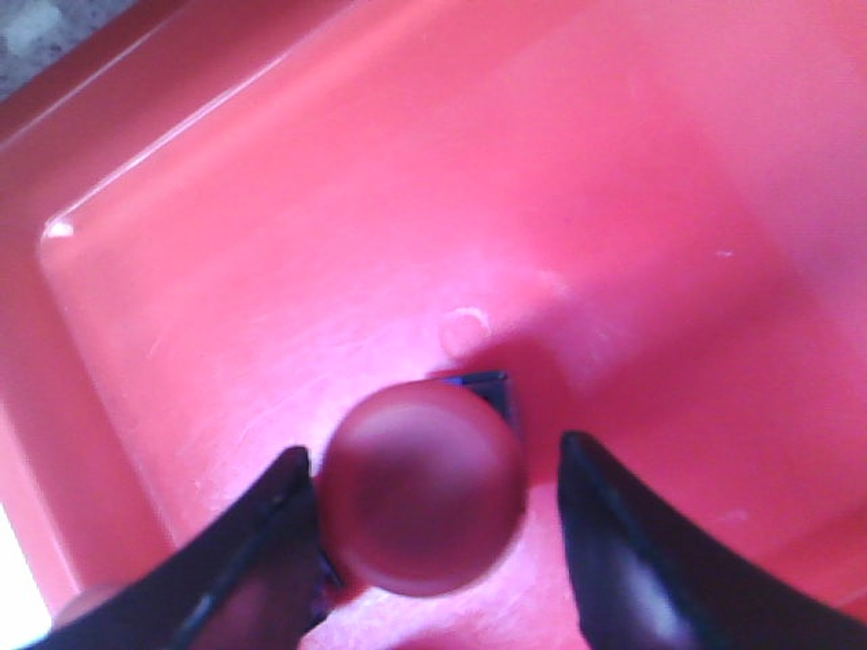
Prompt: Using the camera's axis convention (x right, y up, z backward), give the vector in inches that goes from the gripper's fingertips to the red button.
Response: (-0.1, 0.0, 0.0)

